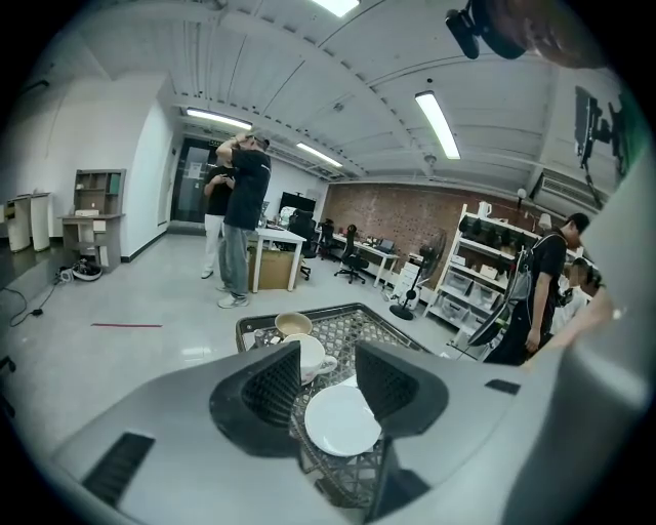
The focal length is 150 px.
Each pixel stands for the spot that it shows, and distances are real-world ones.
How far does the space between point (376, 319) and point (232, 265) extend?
1.286 metres

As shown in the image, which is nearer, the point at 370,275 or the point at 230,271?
the point at 230,271

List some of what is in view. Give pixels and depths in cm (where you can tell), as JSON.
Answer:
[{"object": "worktop", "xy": [355, 326], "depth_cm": 63.5}, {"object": "plate", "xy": [342, 418]}]

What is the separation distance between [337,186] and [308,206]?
140.5cm

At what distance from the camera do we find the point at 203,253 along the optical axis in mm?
2566

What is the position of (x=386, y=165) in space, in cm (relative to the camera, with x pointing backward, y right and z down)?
(-354.8, 162.4, -263.9)

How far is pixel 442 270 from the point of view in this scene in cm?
282.0

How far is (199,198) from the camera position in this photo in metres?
3.727

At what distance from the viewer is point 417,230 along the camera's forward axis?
327.3 cm

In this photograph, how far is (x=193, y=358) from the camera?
791 millimetres

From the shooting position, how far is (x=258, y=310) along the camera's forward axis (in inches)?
61.98

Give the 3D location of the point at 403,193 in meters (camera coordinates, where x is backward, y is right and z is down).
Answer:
(-3.549, 2.001, -1.850)

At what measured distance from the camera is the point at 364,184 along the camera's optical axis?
454.7 centimetres

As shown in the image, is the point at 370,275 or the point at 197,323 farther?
the point at 370,275

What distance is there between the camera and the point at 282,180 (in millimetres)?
4679

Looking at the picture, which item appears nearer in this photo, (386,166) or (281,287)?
(281,287)

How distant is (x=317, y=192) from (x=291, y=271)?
4404 millimetres

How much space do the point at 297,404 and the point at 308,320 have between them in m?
0.258
